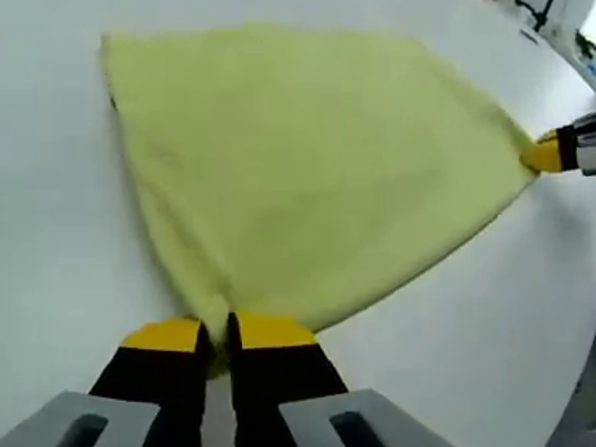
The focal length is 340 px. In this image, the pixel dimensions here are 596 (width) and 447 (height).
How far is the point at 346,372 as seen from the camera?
0.136 m

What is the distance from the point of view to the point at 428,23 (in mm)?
448

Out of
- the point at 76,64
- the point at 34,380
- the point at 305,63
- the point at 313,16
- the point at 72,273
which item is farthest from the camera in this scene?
the point at 313,16

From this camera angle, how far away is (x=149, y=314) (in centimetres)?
12.1

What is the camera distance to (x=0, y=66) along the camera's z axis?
14.9cm

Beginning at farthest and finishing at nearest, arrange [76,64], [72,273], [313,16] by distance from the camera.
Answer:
[313,16] > [76,64] > [72,273]

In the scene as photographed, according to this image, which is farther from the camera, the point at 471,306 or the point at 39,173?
the point at 471,306

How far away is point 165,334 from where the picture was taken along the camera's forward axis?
0.315ft

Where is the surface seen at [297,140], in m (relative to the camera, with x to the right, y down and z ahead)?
(0.000, -0.046, 0.185)

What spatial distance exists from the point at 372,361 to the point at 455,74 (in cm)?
30.8

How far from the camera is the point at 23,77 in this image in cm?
15.2

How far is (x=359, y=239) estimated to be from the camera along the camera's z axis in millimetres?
164

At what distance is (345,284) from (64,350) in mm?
118

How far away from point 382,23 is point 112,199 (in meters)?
0.383

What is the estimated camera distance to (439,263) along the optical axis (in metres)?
0.183

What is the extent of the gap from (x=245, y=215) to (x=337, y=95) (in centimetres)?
12.1

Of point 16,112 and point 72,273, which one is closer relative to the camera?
point 72,273

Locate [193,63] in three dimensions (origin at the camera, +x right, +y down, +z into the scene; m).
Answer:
(-0.065, -0.102, 0.193)

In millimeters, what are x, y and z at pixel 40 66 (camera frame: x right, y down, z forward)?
(-170, -101, 161)

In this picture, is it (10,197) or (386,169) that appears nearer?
(10,197)

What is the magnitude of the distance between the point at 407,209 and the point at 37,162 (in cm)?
19.9

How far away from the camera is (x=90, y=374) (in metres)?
0.100
